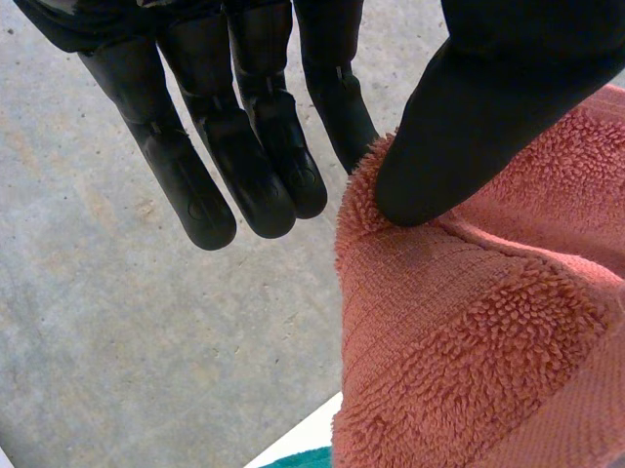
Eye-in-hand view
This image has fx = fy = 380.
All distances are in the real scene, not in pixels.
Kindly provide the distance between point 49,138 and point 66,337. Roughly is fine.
30 centimetres.

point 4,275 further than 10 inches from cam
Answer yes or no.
Yes.

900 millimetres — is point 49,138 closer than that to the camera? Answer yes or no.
Yes.

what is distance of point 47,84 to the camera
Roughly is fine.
58 centimetres.

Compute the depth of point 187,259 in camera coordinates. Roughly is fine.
59 centimetres.

